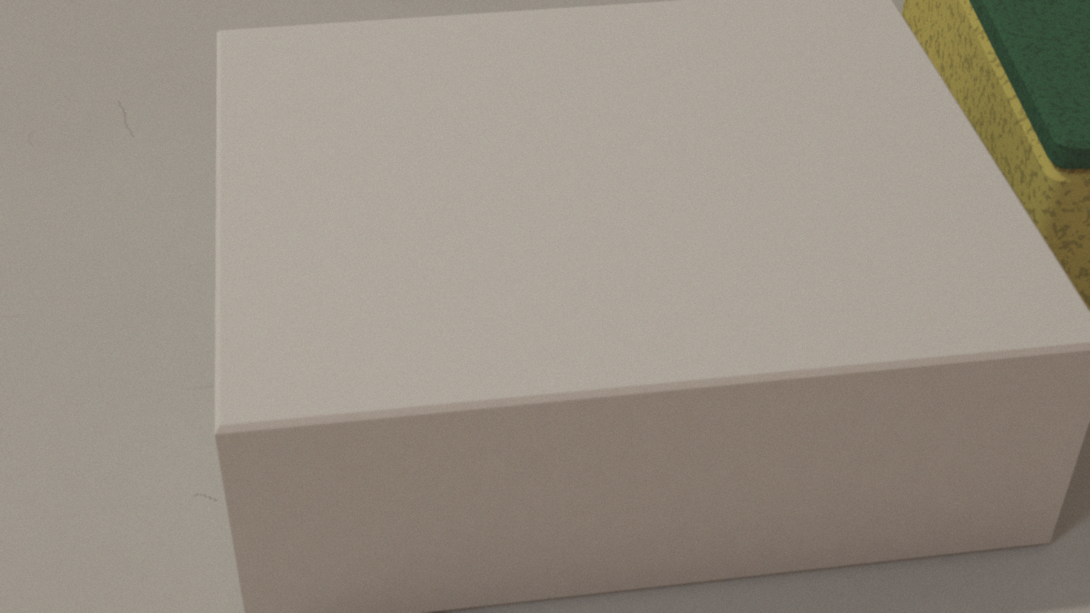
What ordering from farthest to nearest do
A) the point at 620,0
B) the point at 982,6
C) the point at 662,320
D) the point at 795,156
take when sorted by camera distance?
the point at 620,0
the point at 982,6
the point at 795,156
the point at 662,320

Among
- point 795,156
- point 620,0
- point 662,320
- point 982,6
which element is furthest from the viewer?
point 620,0

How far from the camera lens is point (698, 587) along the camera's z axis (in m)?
0.246

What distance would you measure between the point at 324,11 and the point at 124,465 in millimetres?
150

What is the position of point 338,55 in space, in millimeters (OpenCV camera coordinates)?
(-36, -44, 282)

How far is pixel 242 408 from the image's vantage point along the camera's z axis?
0.213m

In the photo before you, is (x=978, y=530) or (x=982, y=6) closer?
(x=978, y=530)

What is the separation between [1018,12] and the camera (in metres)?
0.304

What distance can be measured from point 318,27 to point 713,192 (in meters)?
0.083

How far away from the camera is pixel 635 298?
9.13 inches

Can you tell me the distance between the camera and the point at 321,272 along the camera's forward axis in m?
0.235

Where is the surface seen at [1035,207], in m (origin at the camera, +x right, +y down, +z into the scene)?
(0.087, -0.018, 0.283)

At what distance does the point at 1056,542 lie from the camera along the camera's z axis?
25.4 centimetres

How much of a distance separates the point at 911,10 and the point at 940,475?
15.3 centimetres

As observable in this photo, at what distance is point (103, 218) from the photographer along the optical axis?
0.315 m

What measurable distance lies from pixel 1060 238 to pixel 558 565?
0.112 m

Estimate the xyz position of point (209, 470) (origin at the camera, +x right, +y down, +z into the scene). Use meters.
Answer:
(-0.055, 0.027, 0.264)

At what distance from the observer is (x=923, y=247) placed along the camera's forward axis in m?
0.242

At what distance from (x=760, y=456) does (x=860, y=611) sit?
3.3cm

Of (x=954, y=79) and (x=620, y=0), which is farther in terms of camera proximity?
(x=620, y=0)

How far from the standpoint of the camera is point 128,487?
26.0cm

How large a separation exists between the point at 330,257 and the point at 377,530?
4.1 cm

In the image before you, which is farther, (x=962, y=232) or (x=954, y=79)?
(x=954, y=79)
